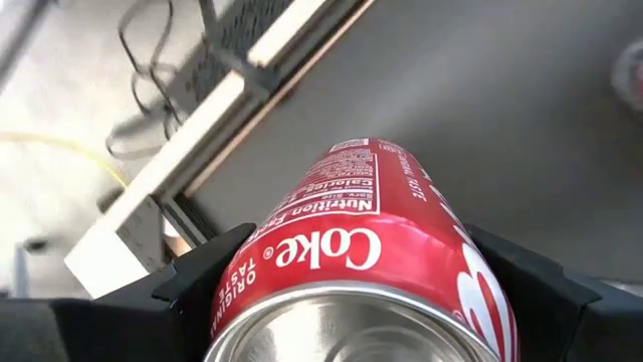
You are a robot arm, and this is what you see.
depth from camera for the red Coke can seen at column 351, row 201
Round it. about 7 cm
Quick one: depth of pixel column 80, row 73? Round it. about 135 cm
Could you estimate how far pixel column 581, row 248 is from the camera? Round it. about 25 cm
is pixel column 180, row 292 nearer to camera compared to pixel column 469, row 91
Return a boolean. true
Estimate the camera's range to pixel column 608, row 232. Round it. about 24 cm
In this picture, how far from the camera is pixel column 247, row 40? Round it. about 27 cm
